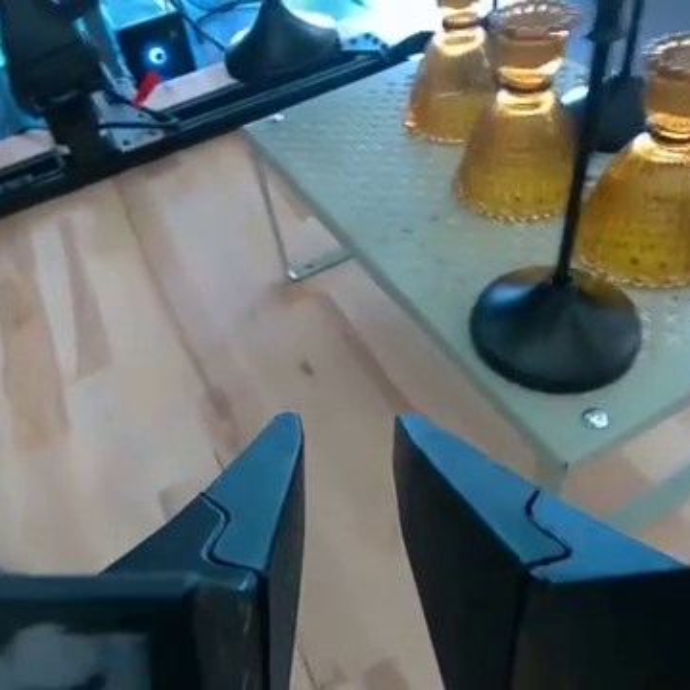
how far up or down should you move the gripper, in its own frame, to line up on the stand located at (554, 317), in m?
down 0.023
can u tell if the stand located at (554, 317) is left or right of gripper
right
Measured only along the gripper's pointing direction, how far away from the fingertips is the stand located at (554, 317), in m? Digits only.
0.142
